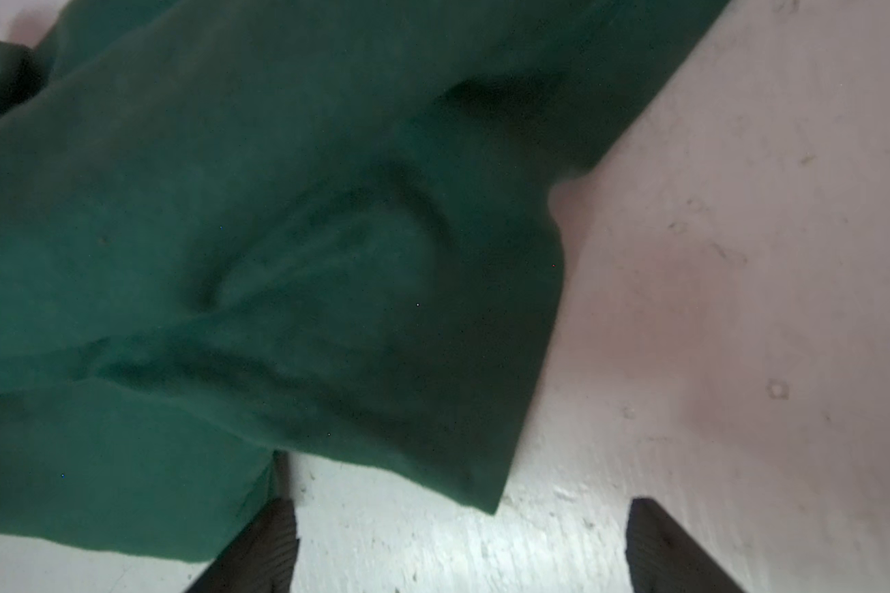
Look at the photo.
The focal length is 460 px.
Aligning the fingers with the shirt at x=251, y=174, as seen in the wrist camera, takes a vertical move of 5.8 centimetres up.
Taken left-right from the claw, the shirt at x=251, y=174 is located 4.4 centimetres left.
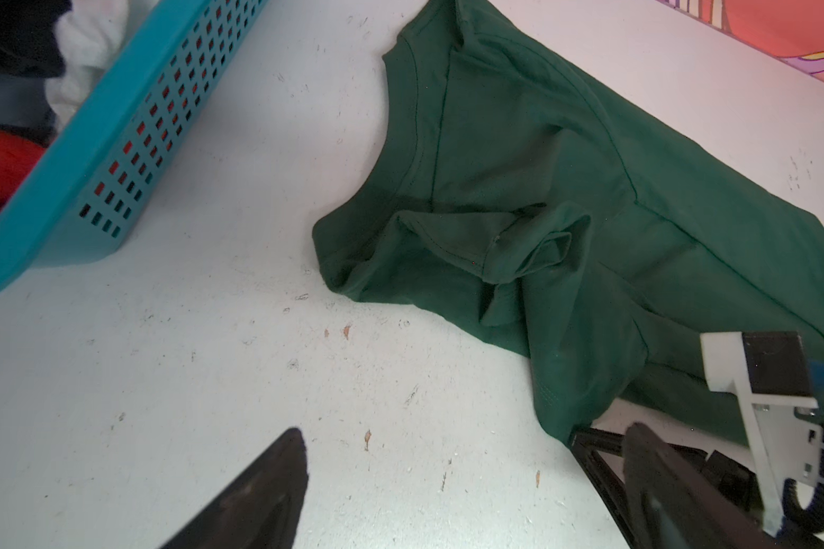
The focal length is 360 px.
Taken left-right from the claw, the green t-shirt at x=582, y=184 is located 11.2 centimetres right.
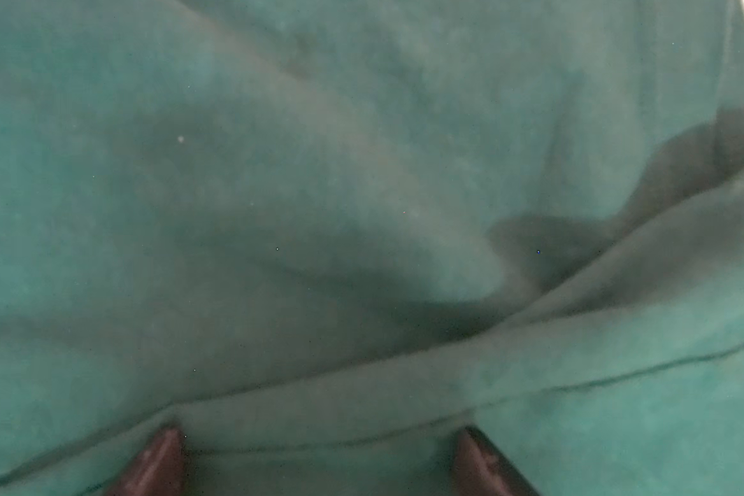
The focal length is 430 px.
Taken left-right from the claw, the cloth at x=255, y=127 is located 1.2 centimetres left.
